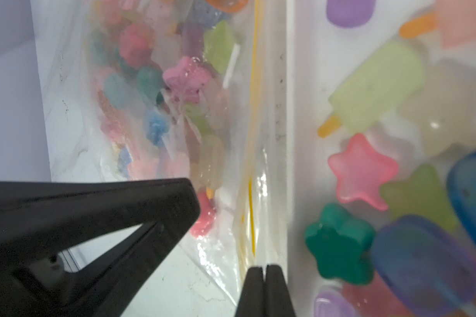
Operator: In which direction and by how much should the end effector translate sideways to align with the ziploc bag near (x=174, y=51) (cm)?
Robot: left 4.8
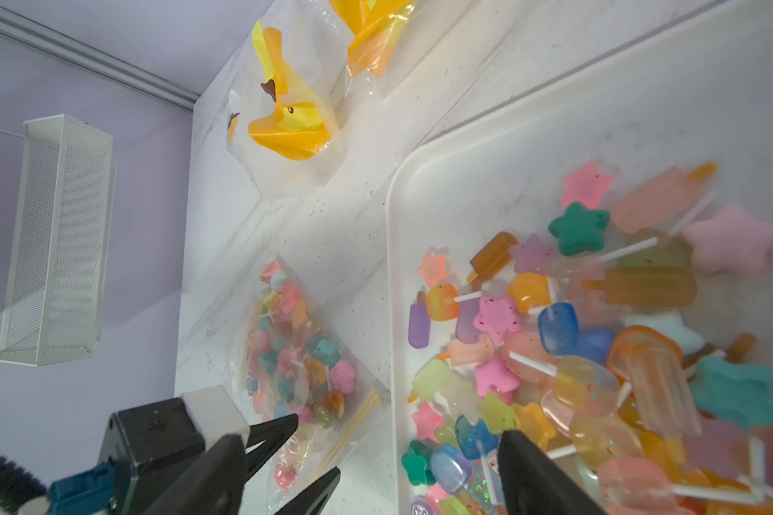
Operator: In which direction and by how much should the end effector translate sideways to align with the ziploc bag near (x=302, y=376) (cm)?
Robot: left 5.9
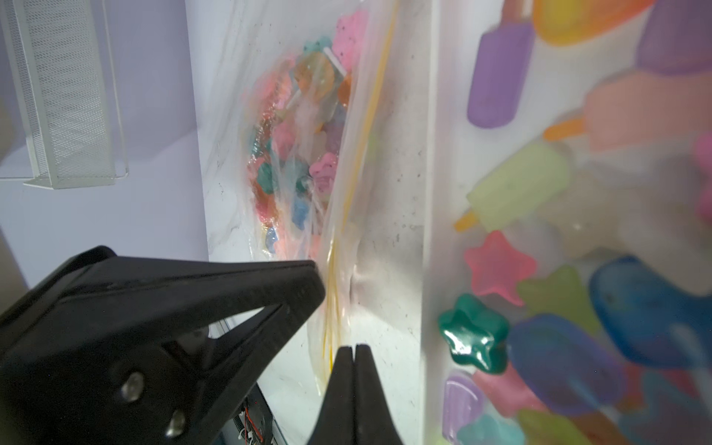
Operator: In which direction and by how much should the end effector translate sideways to align with the ziploc bag near (x=307, y=142) (cm)?
Robot: left 2.8
